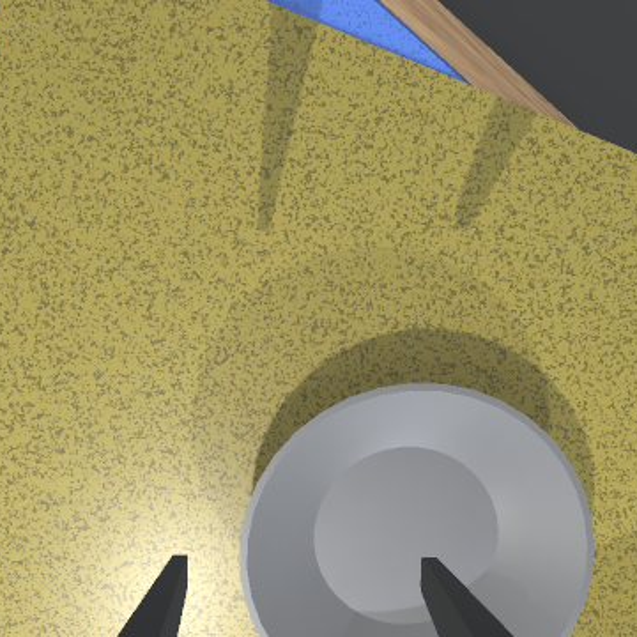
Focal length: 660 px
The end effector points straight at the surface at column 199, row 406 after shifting 3.8cm to the left and 1.9cm up.
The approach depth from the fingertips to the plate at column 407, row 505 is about 10.6cm.
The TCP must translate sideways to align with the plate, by 5.0cm to the right.
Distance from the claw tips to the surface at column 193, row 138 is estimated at 17.1cm.
